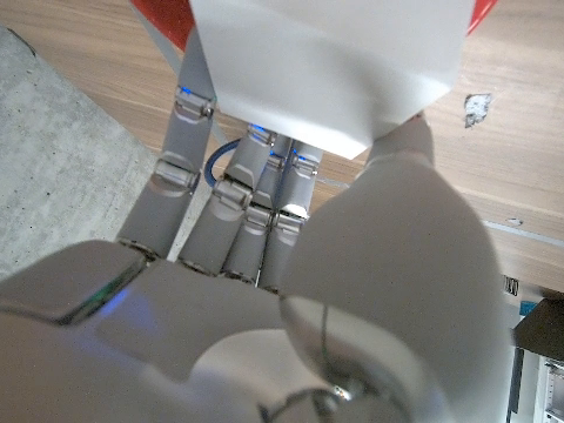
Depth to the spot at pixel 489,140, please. The distance from the camera to the spot at pixel 489,140 is 22.1cm.
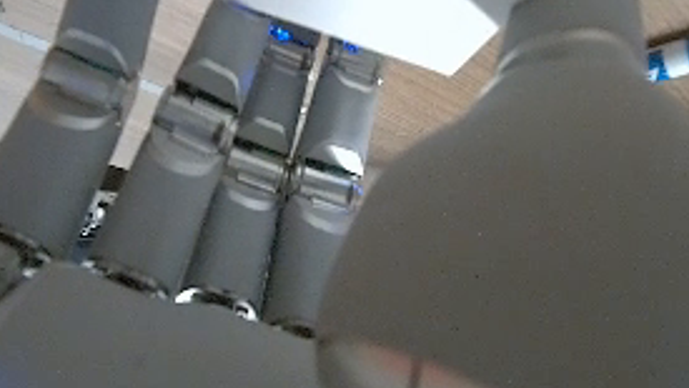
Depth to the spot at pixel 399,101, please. The distance from the camera to the spot at pixel 399,101 is 39.6cm.
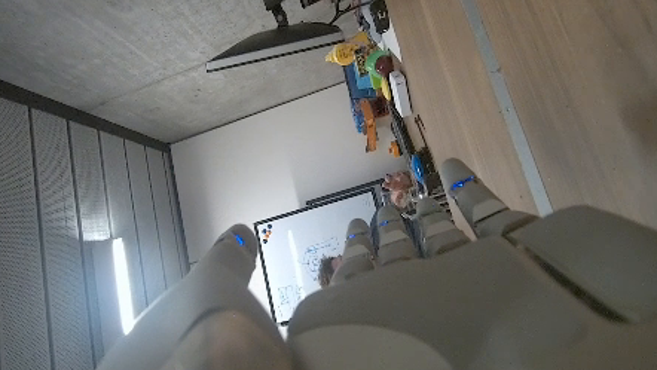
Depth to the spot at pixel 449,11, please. The distance from the camera to the spot at pixel 449,11 is 27.8cm.
